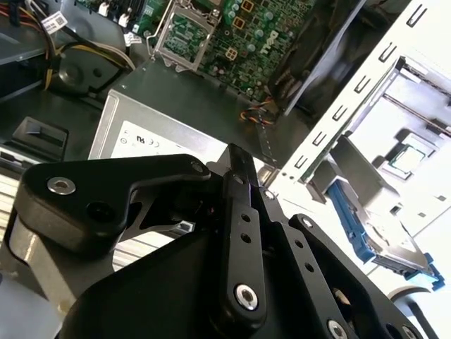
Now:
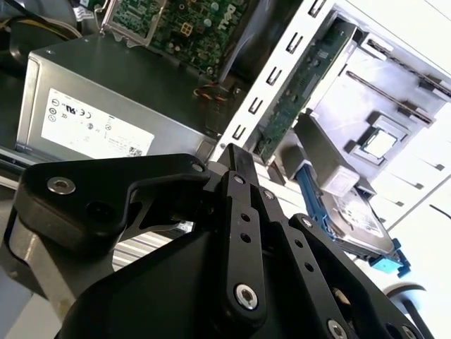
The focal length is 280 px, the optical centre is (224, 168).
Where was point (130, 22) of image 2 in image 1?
[176, 47]
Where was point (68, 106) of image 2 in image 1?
[138, 137]
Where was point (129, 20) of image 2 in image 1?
[175, 44]
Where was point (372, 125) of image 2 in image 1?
[401, 142]
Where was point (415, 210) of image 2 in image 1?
[436, 220]
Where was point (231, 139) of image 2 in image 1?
[293, 168]
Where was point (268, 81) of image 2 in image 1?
[333, 117]
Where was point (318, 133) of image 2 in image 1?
[353, 152]
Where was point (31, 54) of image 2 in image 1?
[111, 90]
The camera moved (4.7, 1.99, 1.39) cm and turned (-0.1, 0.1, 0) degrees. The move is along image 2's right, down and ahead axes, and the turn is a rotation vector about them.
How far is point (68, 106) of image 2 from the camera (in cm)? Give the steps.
Same point in image 1: (138, 137)
Lens distortion: small
Corrected for the turn = (138, 137) rotated by (0.1, -0.1, 0) degrees = (137, 136)
Shift in x = 137 − 68 = 69 px
Pixels from centre = 137 − 224 = -87 px
Depth = (focal length × move right − pixels from centre × move ahead) ÷ shift = (280 × 4.7 − (-87) × 1.39) ÷ 69 = (1316 − (-120.93)) ÷ 69 = 1436.93 ÷ 69 = 20.8 cm
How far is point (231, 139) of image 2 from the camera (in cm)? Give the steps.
Same point in image 1: (293, 168)
Lens distortion: small
Corrected for the turn = (293, 168) rotated by (0.1, -0.1, 0) degrees = (292, 168)
Shift in x = 292 − 231 = 61 px
Pixels from centre = 292 − 224 = 68 px
Depth = (focal length × move right − pixels from centre × move ahead) ÷ shift = (280 × 4.7 − 68 × 1.39) ÷ 61 = (1316 − 94.52) ÷ 61 = 1221.48 ÷ 61 = 20.0 cm
